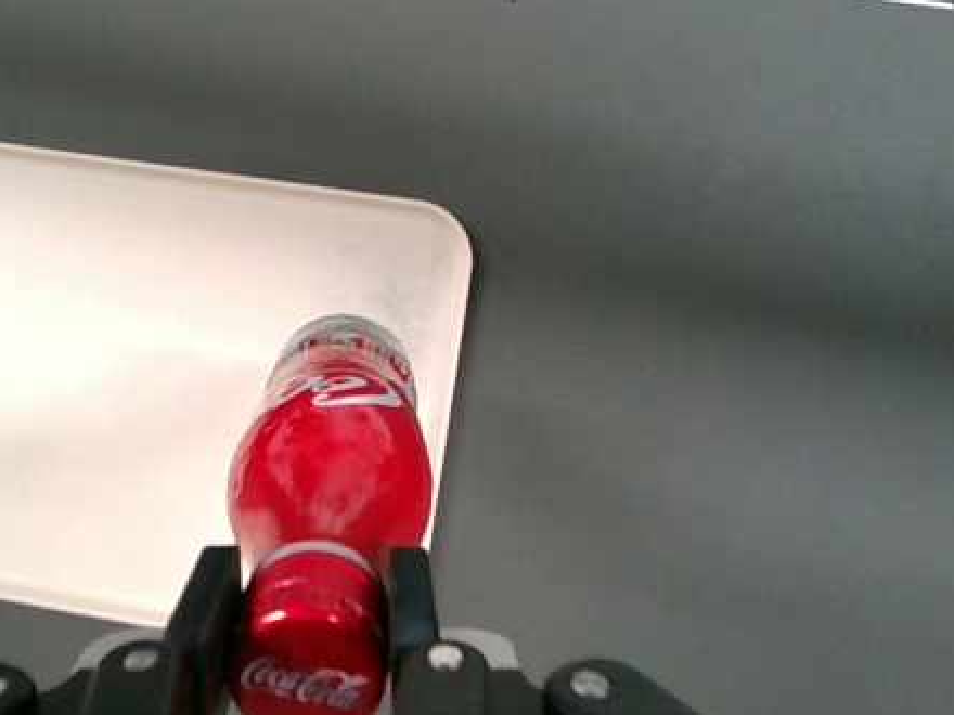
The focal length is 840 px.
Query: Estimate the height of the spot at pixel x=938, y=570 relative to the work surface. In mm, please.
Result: It's 0 millimeters up.
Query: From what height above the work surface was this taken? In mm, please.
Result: The camera is at 493 millimeters.
